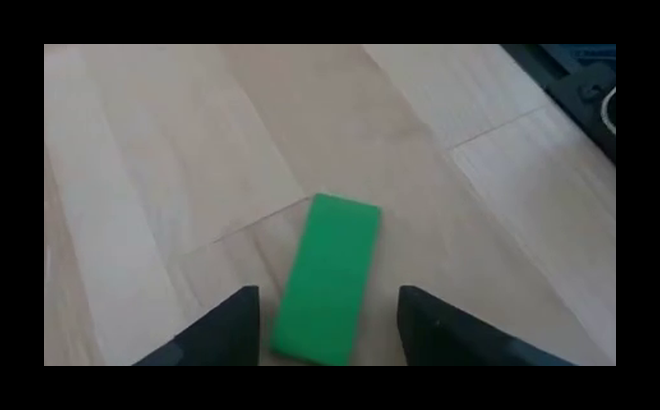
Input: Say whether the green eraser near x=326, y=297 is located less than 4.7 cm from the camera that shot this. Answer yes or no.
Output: No.
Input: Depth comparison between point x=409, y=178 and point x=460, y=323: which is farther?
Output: Point x=409, y=178 is farther.
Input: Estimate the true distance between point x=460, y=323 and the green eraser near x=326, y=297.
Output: Somewhere around 3.5 cm.
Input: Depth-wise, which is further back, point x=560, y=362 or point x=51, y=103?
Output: Point x=51, y=103 is deeper.
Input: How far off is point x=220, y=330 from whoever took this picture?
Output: Approximately 7.6 cm.
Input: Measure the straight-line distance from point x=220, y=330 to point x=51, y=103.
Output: Best guess: 11.4 cm.
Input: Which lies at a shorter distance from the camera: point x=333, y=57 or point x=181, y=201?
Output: Point x=181, y=201 is nearer the lens.
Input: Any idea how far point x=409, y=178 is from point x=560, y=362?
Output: They're about 7.1 cm apart.
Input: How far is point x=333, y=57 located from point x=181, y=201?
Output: Just about 7.5 cm.
